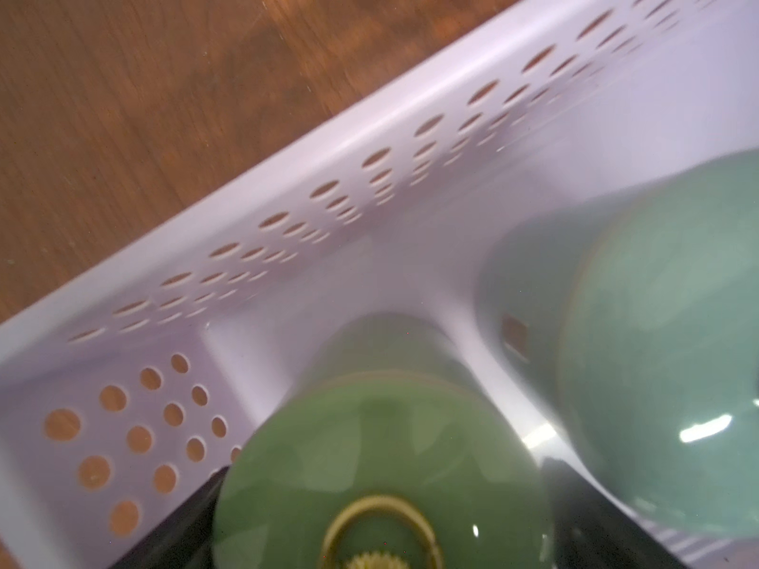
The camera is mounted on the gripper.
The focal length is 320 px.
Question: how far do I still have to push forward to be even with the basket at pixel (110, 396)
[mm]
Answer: ~17 mm

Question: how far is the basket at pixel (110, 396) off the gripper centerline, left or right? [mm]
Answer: Left 94 mm

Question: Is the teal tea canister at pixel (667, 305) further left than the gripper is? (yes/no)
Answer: No

